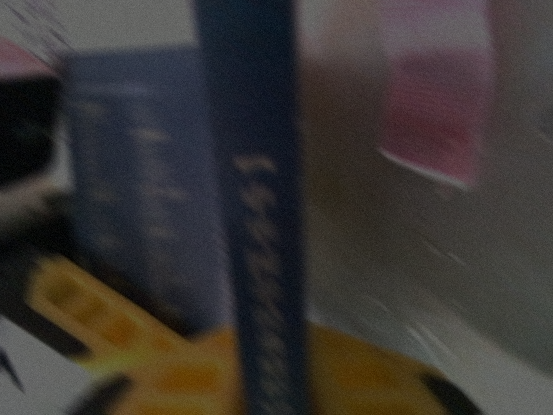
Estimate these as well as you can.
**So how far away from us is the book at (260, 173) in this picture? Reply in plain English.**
In camera coordinates, the book at (260, 173) has a depth of 1.7 inches.

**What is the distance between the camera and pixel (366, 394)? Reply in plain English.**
The distance from the camera to pixel (366, 394) is 2.3 inches.

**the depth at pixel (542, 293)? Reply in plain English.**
From where the picture was taken, pixel (542, 293) is about 2.8 inches away.

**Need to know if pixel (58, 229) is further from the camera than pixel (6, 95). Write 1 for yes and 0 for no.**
1

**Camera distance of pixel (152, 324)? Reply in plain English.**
Looking through the camera, pixel (152, 324) is about 4.5 inches away.

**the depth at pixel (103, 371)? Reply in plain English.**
Relative to the camera, pixel (103, 371) sits at a depth of 3.9 inches.

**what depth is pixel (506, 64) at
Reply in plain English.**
The camera sees pixel (506, 64) at a depth of 2.5 inches.

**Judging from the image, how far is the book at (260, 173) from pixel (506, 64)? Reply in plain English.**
Measured point to point, the book at (260, 173) and pixel (506, 64) are 2.1 inches apart.

